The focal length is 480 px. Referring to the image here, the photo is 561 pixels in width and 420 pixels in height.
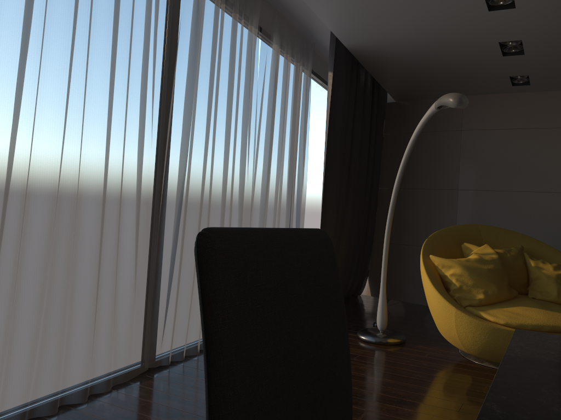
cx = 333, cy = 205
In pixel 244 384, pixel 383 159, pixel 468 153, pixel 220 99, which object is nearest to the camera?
pixel 244 384

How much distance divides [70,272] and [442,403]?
2022 mm

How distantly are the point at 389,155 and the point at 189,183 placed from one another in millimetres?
3461

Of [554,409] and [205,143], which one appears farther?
[205,143]

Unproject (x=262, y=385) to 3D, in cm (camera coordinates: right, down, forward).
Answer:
(-9, 23, 63)

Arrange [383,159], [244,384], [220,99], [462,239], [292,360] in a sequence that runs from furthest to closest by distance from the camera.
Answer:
[383,159], [462,239], [220,99], [292,360], [244,384]

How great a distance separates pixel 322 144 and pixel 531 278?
267 cm

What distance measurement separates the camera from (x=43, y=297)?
6.87ft

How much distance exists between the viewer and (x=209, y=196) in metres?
3.27

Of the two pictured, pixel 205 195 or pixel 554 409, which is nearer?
pixel 554 409

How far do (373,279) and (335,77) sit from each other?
274 cm

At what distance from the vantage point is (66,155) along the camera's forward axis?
7.31ft

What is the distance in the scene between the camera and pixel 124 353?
2.61m

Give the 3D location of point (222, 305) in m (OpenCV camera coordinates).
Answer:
(-0.14, 0.12, 0.59)

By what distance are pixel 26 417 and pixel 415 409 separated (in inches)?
71.7

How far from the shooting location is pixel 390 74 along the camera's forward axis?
498 cm

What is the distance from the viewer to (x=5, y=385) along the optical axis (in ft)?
6.63

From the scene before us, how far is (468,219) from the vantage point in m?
5.53

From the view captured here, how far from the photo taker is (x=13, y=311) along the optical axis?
204 cm

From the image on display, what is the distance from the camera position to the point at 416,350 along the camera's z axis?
146 inches

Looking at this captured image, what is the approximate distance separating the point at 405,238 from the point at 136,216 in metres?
3.89

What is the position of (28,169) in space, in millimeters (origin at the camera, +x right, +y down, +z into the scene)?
(-1279, -151, 2019)
